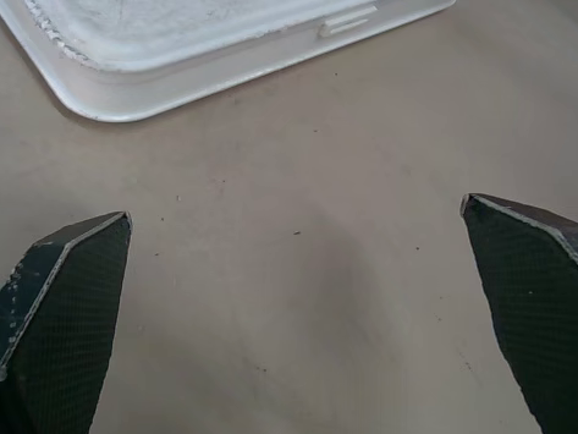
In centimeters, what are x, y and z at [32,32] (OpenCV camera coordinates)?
(-7.1, -5.1, 12.6)

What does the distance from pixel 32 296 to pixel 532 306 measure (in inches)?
2.93

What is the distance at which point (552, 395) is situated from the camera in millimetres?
73

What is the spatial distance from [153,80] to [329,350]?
8.5cm

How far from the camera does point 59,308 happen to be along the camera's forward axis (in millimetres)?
66

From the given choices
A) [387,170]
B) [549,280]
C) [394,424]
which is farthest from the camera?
[387,170]

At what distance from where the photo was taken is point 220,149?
14.5 cm

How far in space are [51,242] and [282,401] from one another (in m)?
0.068

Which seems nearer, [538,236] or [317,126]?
[538,236]

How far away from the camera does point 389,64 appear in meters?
0.196

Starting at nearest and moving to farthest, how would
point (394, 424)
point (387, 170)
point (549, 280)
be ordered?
point (549, 280) < point (394, 424) < point (387, 170)

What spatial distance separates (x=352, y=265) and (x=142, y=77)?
7.7 centimetres

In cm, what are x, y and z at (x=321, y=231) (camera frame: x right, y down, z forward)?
(0.9, 0.4, 14.2)

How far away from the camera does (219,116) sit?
15.2 centimetres

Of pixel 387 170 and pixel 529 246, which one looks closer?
pixel 529 246

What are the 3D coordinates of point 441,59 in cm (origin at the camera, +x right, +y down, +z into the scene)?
(6.6, -6.8, 21.0)

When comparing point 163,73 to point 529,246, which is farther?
point 163,73

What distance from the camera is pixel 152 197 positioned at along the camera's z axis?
0.129m

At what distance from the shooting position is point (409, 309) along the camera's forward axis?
0.448 ft

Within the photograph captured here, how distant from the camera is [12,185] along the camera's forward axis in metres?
0.118

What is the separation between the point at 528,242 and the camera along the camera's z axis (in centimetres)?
8.1

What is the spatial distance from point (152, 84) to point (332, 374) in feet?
0.295

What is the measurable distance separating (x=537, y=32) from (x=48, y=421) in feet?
0.890
